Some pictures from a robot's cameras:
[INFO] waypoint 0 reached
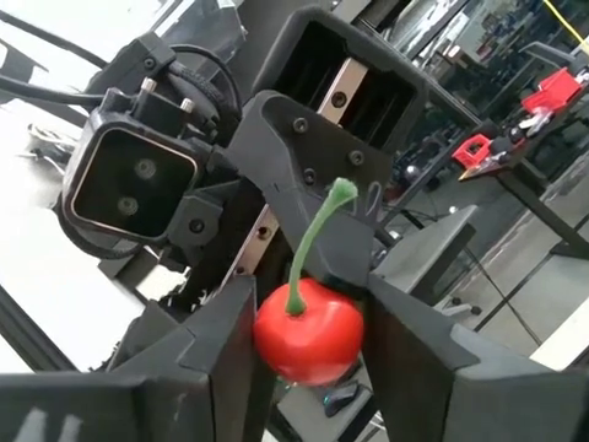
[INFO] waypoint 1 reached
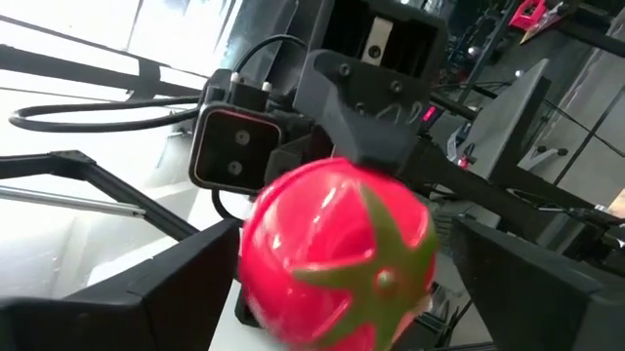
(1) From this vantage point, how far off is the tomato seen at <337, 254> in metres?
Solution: approx. 0.070 m
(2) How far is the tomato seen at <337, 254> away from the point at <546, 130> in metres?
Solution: approx. 3.744 m
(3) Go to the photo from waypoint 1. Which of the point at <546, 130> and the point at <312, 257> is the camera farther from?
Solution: the point at <546, 130>
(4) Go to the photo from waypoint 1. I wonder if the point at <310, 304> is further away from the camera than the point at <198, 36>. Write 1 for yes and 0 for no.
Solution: 0
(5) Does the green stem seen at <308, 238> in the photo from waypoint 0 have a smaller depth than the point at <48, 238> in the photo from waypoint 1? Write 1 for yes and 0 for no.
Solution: 1
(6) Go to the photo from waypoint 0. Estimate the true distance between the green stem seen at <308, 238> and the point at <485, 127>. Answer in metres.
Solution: approx. 2.692 m
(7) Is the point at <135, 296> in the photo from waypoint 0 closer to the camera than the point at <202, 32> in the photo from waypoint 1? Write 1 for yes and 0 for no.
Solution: 0
